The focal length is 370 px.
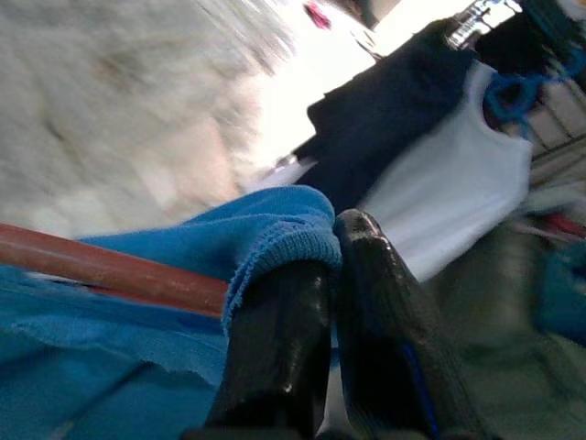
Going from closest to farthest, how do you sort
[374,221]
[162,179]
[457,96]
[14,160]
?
[374,221], [457,96], [14,160], [162,179]

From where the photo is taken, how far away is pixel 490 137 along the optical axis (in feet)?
2.046

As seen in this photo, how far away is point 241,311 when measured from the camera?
0.061 m

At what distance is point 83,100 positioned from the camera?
3.042ft

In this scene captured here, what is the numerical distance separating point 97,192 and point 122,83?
1.150 feet

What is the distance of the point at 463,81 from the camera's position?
2.029 ft

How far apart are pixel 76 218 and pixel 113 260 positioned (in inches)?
33.26

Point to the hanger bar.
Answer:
(111, 271)

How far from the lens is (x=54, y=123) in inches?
34.05

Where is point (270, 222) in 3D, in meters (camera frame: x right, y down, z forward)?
(-0.005, 0.001, 0.074)

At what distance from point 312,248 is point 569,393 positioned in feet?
3.277

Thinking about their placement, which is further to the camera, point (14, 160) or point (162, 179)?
point (162, 179)

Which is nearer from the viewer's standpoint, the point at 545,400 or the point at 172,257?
the point at 172,257

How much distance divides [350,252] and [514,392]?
1.002 metres

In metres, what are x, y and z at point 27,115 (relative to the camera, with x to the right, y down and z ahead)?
(-0.607, -0.231, 0.839)

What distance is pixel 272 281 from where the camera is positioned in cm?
6.3

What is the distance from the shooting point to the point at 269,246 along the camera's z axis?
0.064 meters

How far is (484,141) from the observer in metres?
0.628
